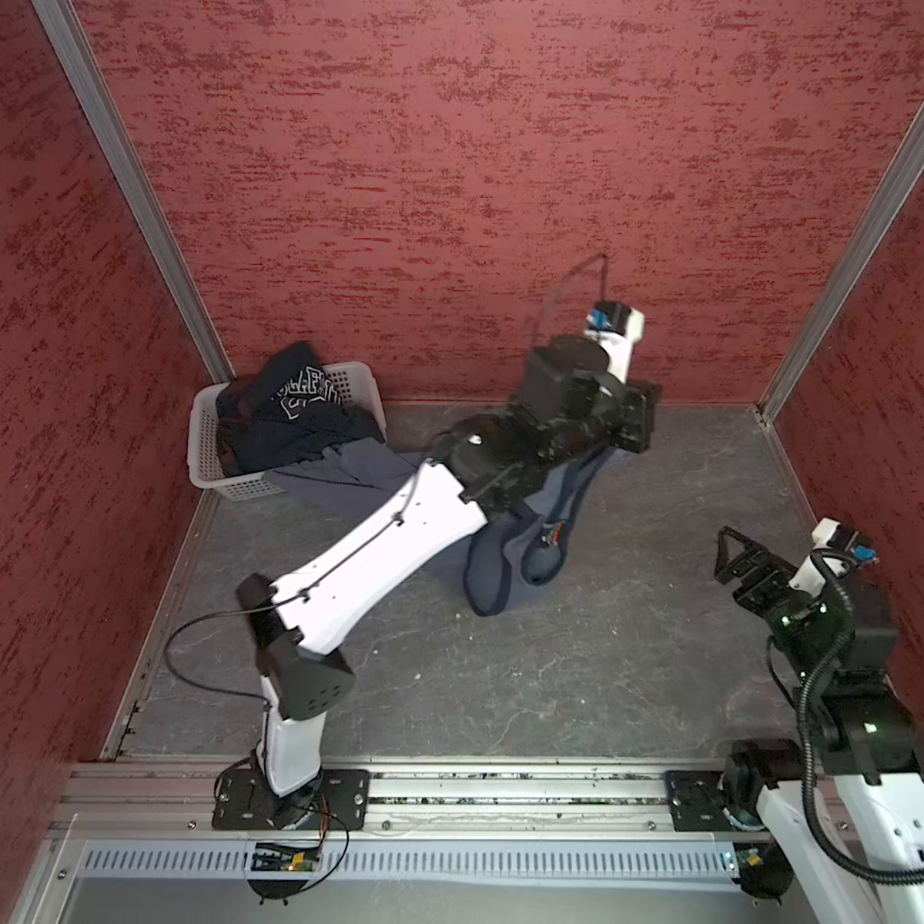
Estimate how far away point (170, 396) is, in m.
1.014
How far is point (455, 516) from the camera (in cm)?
46.2
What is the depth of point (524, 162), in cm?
86.6
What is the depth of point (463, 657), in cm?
88.0
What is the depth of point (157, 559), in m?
0.979
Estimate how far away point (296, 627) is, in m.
0.440
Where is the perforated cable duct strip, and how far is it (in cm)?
(99, 862), 70.8 cm
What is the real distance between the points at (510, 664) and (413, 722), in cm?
17.0
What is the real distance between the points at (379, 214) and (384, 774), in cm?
86.7
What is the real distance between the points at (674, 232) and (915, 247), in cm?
36.3
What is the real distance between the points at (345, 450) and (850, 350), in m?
0.938
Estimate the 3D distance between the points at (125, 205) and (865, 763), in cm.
119.8
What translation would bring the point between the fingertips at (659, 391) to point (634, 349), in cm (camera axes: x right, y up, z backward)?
-5.2, 3.3, 8.3
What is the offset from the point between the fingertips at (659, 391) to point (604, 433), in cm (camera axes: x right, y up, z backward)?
-8.5, -5.3, 9.4
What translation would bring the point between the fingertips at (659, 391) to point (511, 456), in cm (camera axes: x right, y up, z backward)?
-18.0, -7.6, 17.2
